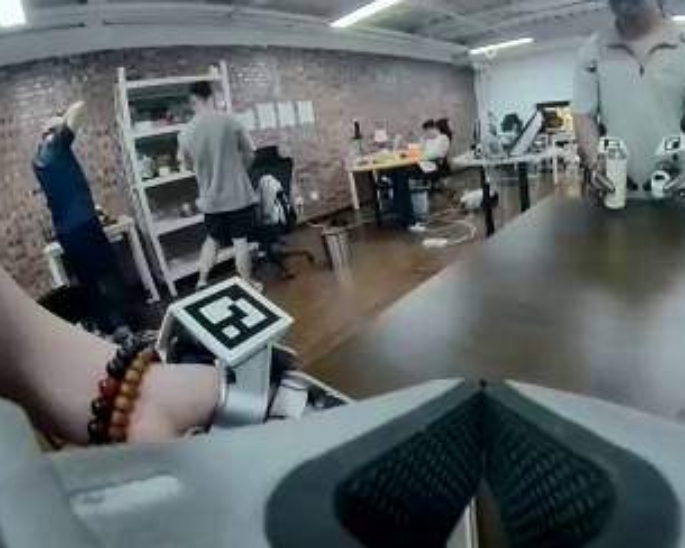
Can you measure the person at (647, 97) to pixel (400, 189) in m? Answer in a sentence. distance from the person at (647, 97) to pixel (400, 189) is roughly 3.26 m
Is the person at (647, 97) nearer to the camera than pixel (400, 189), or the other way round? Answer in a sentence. Comparing how far pixel (400, 189) and the person at (647, 97) are from the camera, the nearer is the person at (647, 97).
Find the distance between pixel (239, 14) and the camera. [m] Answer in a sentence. The range from the camera to pixel (239, 14) is 3.21 m.
